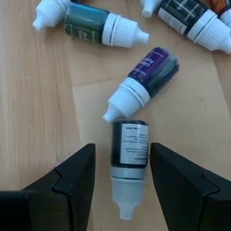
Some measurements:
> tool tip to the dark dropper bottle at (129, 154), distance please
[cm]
About 0.9 cm
